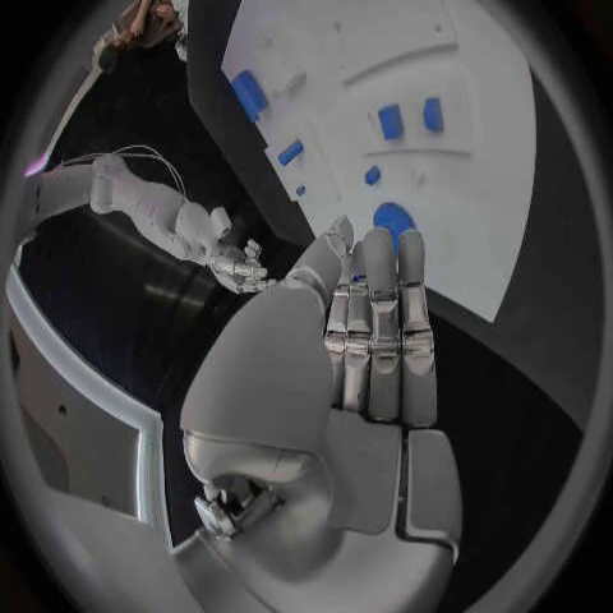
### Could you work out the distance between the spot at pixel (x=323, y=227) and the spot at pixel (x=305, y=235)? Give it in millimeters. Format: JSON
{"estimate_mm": 120}

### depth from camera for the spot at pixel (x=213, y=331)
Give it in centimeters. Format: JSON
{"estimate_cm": 135.1}

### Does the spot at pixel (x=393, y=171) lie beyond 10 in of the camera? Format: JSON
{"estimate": false}

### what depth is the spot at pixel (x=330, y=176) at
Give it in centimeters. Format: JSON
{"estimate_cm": 23.2}

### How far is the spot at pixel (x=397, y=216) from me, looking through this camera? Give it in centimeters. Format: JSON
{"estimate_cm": 18.4}

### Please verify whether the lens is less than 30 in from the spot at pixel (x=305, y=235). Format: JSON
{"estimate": true}

